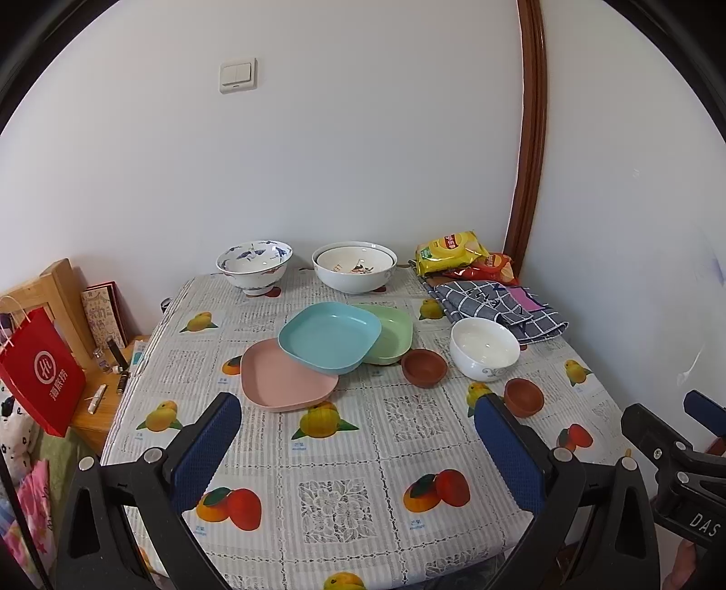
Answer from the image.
Estimate how far from the lens the blue plate at pixel [330, 337] is. I need it in cm. Reply in plain English. Somewhere near 44.7cm.
The counter at pixel [354, 459] is how far from the camera, in cm? Reply in plain English. Estimated at 31.3cm.
Which is further off, the small brown bowl at pixel [424, 366] or the green plate at pixel [391, 334]? Reply in plain English. That's the green plate.
So how far away from us is the plain white bowl at pixel [484, 347] in this picture, in cm? Reply in plain English. Roughly 45.6cm.
what is distance of the spot at [279, 356] to the camera
I need it in cm. Reply in plain English. Somewhere near 44.2cm.
What is the distance between the camera and the pink plate at pixel [286, 386], in cm? Reply in plain English. Estimated at 39.8cm.
Farther one, the spot at [489, 235] or the spot at [165, 149]? Reply in plain English. The spot at [489, 235] is deeper.
